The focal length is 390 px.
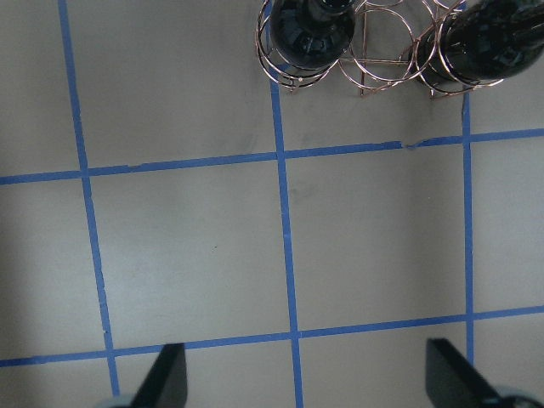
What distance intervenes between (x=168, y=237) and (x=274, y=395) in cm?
26.0

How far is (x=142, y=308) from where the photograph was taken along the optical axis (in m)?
0.51

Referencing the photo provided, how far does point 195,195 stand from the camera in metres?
0.49

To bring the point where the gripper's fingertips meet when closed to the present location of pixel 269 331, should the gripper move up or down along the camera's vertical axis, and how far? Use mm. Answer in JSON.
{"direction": "down", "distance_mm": 114}

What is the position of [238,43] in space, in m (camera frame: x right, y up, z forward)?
(-0.047, 0.190, 0.473)

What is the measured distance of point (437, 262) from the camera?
520mm

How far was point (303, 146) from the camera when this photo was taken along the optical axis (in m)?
0.49

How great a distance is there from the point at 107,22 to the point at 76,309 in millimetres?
361

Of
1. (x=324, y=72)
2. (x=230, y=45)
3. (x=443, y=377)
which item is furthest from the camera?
(x=230, y=45)

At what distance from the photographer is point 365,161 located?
498 millimetres

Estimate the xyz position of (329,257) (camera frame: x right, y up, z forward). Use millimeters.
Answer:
(68, -74, 513)

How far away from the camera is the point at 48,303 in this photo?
0.51 metres

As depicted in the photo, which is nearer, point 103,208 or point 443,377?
point 443,377

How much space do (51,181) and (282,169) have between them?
287 millimetres

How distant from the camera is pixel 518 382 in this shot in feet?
1.80

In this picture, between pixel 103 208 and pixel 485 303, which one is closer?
pixel 103 208

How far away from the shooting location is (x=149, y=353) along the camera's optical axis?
1.709ft

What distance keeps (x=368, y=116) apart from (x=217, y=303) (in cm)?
30.9

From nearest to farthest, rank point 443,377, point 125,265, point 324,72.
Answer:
point 443,377
point 324,72
point 125,265

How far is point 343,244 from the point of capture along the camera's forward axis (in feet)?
1.68

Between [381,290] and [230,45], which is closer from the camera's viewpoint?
[230,45]

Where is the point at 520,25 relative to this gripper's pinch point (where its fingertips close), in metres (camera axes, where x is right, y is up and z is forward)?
(0.175, 0.195, 0.138)

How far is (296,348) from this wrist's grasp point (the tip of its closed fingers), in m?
0.39

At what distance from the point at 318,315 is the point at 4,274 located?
408mm

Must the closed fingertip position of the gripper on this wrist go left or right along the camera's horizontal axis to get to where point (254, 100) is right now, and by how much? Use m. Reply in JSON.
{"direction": "left", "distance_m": 0.039}

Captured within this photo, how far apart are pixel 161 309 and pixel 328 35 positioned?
391 millimetres

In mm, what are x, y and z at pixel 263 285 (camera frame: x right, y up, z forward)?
(-18, -110, 515)
